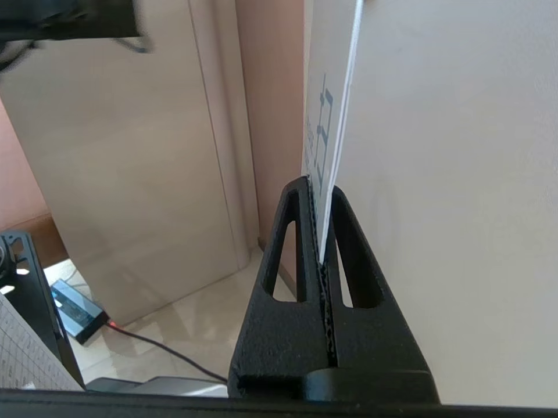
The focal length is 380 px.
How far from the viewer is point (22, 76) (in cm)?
57.0

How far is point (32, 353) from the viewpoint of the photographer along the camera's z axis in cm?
32.5

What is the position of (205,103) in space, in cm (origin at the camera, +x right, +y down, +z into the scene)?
(-14.9, -21.6, 76.0)

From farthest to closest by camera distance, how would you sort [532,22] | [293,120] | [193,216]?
1. [193,216]
2. [293,120]
3. [532,22]

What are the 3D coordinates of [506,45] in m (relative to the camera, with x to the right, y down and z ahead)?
(0.157, -0.113, 0.257)

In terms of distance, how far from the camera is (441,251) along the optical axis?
15.51 inches

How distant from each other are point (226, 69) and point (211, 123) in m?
0.115

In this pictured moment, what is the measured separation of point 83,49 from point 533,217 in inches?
25.26

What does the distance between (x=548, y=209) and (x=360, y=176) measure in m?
0.235

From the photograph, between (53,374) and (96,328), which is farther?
(96,328)

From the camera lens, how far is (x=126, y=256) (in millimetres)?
881

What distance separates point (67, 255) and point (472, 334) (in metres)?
0.790

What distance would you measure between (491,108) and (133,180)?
68.0 centimetres

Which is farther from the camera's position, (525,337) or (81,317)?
(81,317)

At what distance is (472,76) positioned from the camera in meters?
0.289

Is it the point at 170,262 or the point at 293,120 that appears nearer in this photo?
the point at 293,120

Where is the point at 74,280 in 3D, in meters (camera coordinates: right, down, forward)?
(-0.599, 0.209, 1.087)

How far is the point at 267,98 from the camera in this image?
751 mm

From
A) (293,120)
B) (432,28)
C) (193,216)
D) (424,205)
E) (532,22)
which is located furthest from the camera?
(193,216)

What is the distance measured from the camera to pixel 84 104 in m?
0.638

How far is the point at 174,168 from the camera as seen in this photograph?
32.40 inches

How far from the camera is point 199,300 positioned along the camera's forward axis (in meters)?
1.043

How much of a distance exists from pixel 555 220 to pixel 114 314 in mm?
984
